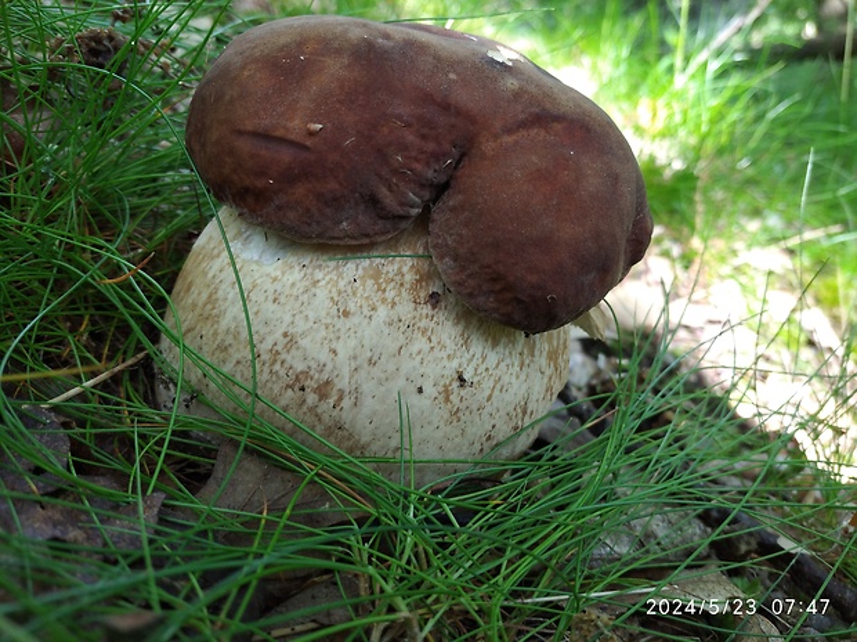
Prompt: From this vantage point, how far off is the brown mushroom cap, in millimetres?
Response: 191 millimeters

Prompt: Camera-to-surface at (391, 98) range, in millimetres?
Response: 189 millimeters

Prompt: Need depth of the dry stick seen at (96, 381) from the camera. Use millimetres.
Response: 198 millimeters

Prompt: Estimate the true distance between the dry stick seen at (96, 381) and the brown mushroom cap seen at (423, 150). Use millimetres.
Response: 87 millimeters

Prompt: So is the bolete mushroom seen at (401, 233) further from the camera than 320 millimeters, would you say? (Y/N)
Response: N

